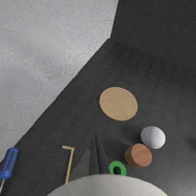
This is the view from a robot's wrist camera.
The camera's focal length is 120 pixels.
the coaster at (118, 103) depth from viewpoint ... 284mm
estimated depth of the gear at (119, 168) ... 201mm
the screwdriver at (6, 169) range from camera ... 174mm
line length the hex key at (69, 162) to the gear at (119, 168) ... 83mm
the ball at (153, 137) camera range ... 218mm
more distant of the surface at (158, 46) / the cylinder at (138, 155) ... the surface at (158, 46)
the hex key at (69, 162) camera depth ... 205mm
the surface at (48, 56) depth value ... 1360mm
